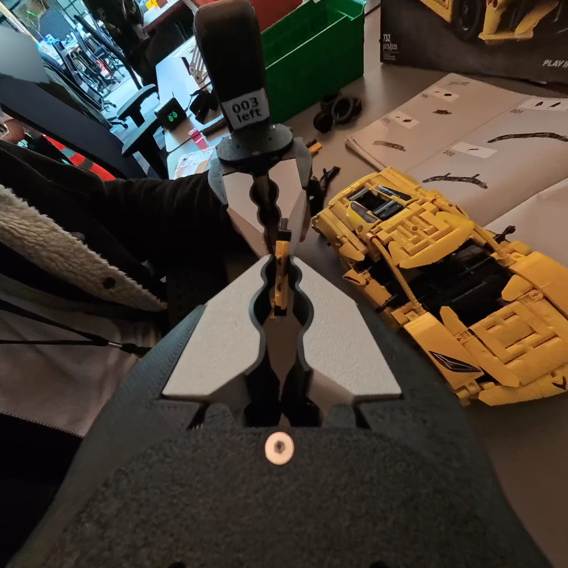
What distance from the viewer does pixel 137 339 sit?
13.63 inches

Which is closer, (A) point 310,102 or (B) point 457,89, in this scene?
(B) point 457,89

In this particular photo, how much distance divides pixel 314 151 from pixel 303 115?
0.15m

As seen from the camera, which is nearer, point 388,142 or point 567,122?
point 567,122

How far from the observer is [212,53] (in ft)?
0.56

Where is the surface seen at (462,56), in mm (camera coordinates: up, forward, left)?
(348, 365, -273)

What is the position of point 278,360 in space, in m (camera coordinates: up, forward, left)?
(-0.089, 0.278, 0.006)

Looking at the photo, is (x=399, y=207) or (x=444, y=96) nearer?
(x=399, y=207)

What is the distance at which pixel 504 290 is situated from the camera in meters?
0.19

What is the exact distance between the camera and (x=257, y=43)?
0.17m

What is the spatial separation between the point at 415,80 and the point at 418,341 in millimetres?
481

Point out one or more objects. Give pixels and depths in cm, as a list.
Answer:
- green bin (313,52): 43.5 cm
- open instruction booklet (461,138): 31.9 cm

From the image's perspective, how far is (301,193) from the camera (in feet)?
0.60

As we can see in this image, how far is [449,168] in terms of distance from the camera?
0.30 m

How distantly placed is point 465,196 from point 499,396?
20.6 cm

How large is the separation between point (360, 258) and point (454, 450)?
207 millimetres

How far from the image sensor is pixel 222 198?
0.628ft

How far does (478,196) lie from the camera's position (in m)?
0.26
